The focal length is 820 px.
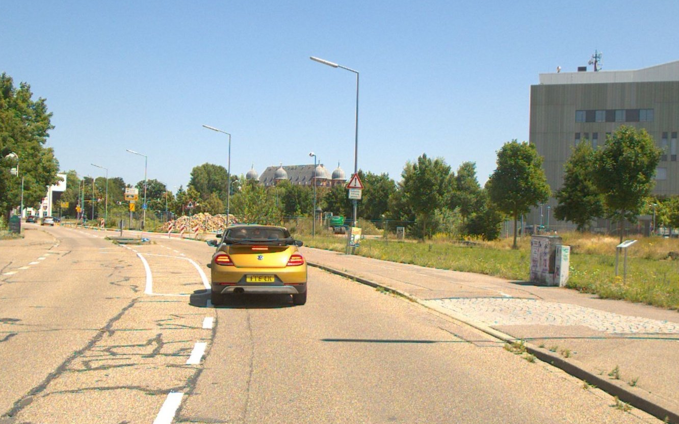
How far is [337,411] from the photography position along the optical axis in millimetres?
6906

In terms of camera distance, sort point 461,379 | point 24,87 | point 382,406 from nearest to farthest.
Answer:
point 382,406
point 461,379
point 24,87

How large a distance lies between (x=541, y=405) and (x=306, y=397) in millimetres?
2036

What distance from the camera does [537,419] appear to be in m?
6.62

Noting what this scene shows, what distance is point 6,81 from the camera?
75.3m

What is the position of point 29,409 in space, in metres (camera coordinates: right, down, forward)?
(-2.61, 1.59, 6.83)

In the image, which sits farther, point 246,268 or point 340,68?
point 340,68

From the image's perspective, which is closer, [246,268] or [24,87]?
[246,268]

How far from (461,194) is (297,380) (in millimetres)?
69672

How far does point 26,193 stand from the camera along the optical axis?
61628mm

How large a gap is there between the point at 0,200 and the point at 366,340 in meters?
47.7

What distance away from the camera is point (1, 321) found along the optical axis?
12825 mm

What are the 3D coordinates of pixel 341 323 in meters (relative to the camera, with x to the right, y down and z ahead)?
(0.04, 1.66, 12.91)

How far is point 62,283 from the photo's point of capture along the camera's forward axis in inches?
793

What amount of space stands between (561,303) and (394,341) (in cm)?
584

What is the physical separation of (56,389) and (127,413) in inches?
48.3

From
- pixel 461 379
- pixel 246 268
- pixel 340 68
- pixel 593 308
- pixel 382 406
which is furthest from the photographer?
pixel 340 68

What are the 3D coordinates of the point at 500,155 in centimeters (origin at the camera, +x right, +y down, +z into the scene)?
(1074, -363, 5556)

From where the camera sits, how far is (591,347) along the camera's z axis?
9858mm

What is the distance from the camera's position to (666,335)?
11.0 meters

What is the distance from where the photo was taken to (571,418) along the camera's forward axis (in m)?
6.72

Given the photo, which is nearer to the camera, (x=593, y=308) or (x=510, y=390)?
(x=510, y=390)

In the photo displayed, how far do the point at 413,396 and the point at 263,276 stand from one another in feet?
23.1
